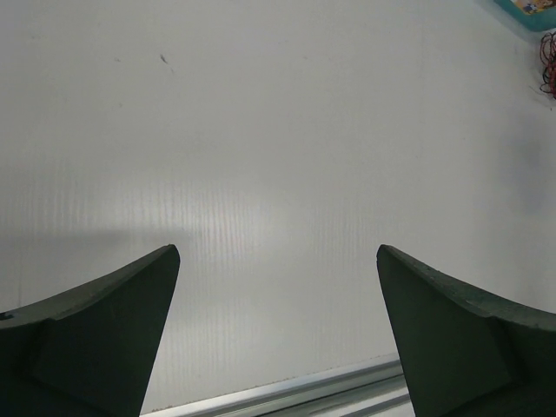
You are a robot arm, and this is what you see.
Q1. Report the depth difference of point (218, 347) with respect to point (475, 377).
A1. 21.0 cm

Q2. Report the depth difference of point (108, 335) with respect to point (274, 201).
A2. -21.4 cm

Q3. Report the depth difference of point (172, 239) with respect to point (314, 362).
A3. -6.2 cm

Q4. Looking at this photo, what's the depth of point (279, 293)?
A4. 30.9 cm

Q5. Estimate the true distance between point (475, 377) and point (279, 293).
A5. 24.1 cm

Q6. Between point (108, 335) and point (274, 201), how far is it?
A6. 22.5 cm

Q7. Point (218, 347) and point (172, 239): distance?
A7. 9.9 cm

